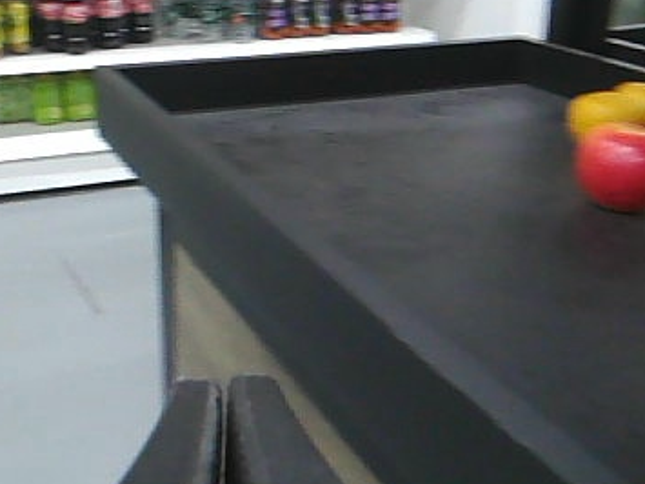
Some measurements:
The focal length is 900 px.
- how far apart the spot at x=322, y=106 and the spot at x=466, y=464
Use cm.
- I get 86.5 centimetres.
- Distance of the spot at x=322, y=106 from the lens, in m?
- Depth: 1.327 metres.
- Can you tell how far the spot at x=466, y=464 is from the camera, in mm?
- About 531 millimetres.
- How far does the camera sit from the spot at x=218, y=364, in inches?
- Roughly 44.8 inches from the viewpoint.
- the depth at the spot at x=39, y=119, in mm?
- About 2920 millimetres.
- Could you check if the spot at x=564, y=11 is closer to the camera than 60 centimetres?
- no
